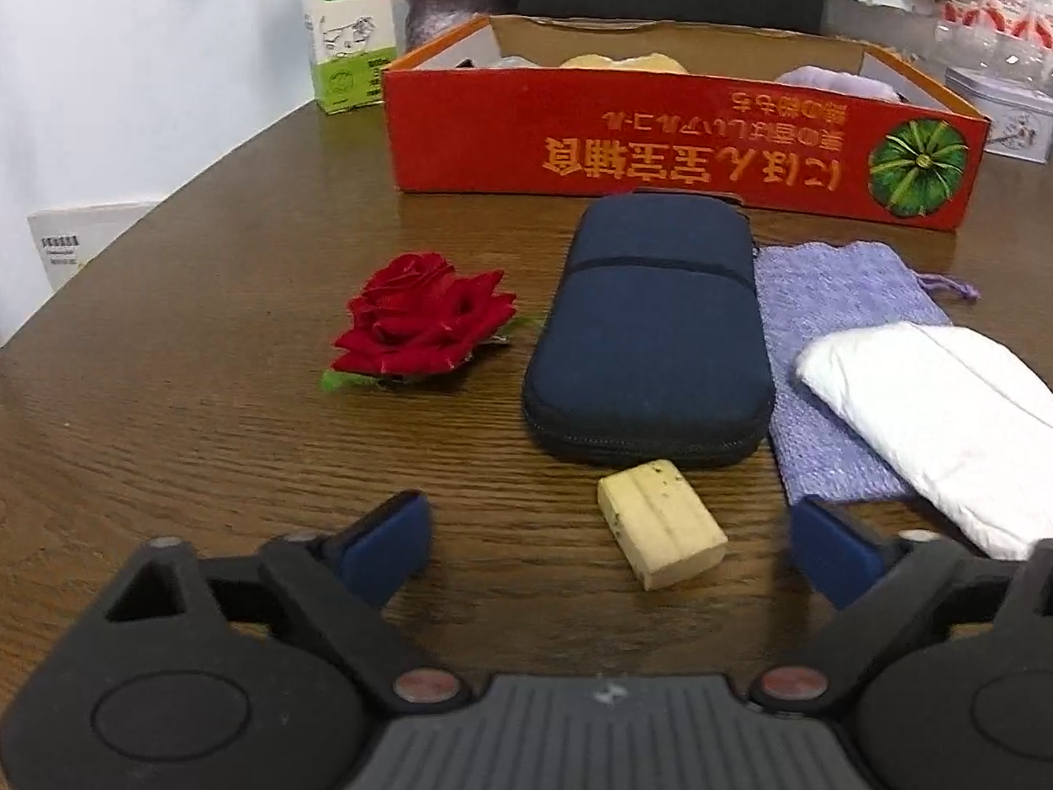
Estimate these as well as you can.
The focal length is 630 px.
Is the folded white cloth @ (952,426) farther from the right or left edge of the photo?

left

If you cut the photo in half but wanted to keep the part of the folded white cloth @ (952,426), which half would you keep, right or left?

right

